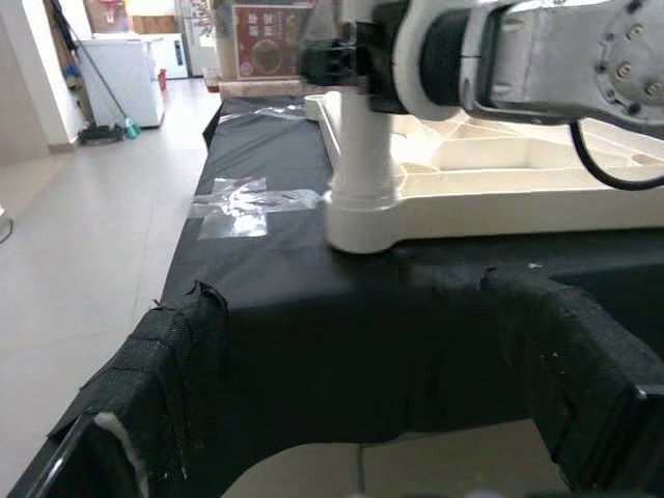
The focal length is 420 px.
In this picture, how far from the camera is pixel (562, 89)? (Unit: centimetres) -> 18.7 cm
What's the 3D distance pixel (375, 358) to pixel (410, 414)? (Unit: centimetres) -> 5.9 cm
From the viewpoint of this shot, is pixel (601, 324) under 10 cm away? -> yep
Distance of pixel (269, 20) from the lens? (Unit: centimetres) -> 123.6 cm
